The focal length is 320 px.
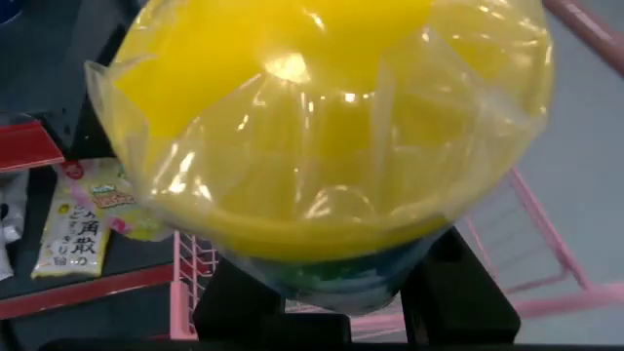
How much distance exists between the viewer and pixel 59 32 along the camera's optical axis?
33.5cm

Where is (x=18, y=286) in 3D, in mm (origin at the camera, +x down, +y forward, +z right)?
(214, 619, -569)

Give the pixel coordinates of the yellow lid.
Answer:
(323, 127)

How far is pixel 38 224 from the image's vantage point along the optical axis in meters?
0.682

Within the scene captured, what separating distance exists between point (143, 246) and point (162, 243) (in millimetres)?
37

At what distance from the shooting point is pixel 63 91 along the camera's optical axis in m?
0.296

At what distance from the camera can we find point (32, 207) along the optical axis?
70.5cm

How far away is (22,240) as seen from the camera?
26.09 inches

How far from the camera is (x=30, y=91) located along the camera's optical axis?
0.944 feet

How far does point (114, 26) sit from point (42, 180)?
525 millimetres

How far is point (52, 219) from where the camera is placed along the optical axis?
2.147 ft

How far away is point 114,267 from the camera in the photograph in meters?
0.630

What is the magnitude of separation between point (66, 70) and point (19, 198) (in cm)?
58.0

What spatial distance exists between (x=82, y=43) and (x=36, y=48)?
39 mm

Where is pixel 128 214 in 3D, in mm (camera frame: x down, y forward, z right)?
(72, 585, -336)
